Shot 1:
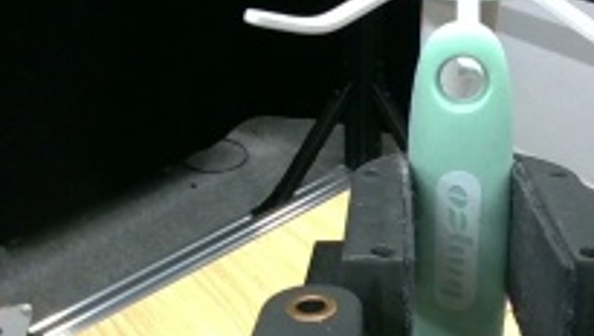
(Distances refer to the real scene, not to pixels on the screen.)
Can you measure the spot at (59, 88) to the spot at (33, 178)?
0.7 feet
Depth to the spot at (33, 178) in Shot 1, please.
5.0 feet
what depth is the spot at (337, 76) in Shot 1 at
6.7 feet
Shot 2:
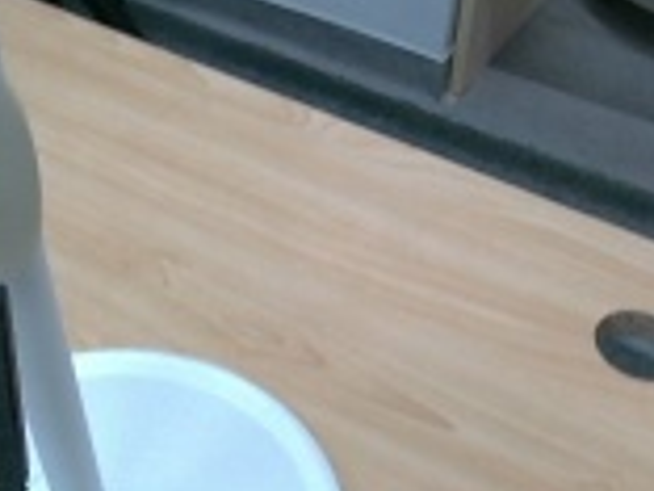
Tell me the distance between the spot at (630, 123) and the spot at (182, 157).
4.2 feet
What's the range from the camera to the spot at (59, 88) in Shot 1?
4.8 feet
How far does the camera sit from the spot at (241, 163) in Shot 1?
6.5 feet
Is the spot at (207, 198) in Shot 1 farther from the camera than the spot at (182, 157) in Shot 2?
Yes
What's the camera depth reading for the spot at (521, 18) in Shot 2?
6.2 feet
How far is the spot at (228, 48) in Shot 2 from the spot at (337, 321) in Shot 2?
4.6 feet
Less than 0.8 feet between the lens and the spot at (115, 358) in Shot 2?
No
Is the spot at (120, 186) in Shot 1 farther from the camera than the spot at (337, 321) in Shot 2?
Yes
